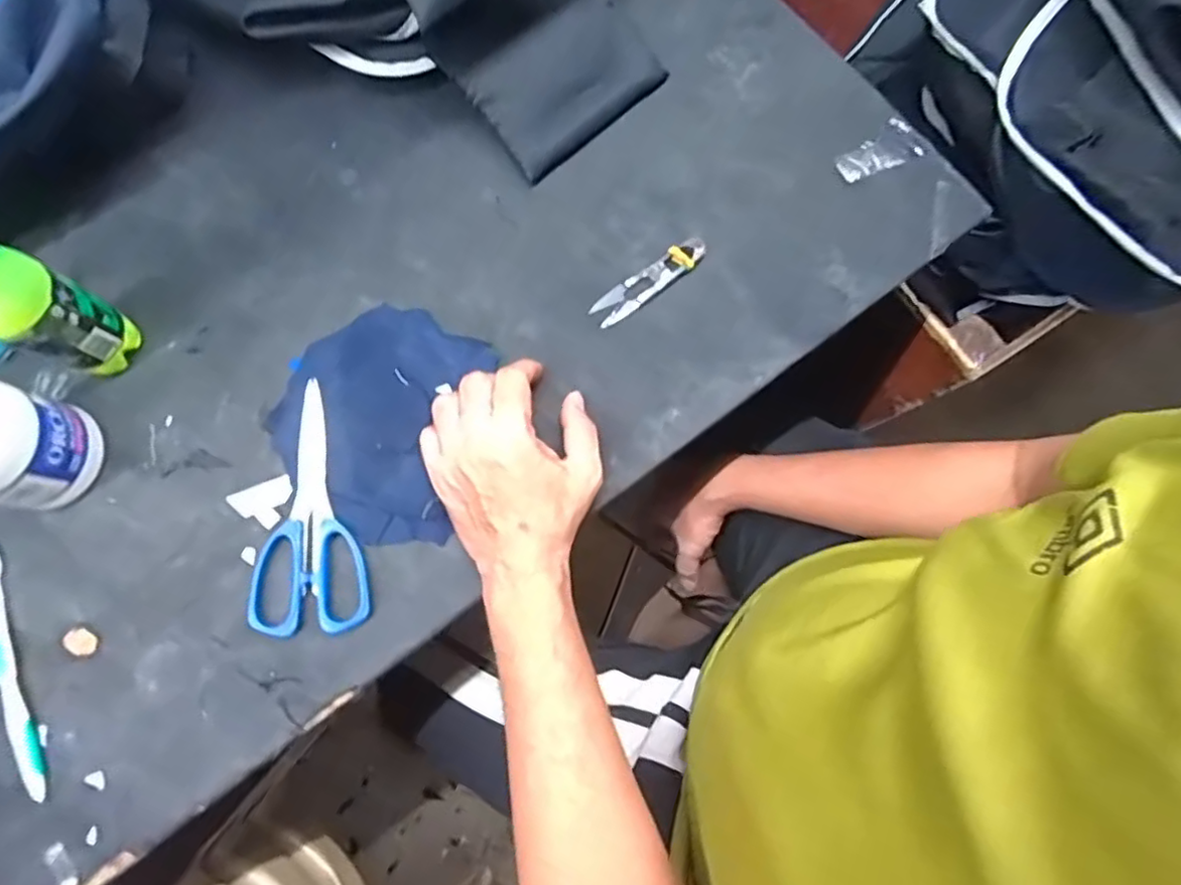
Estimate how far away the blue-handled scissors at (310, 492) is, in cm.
45.5
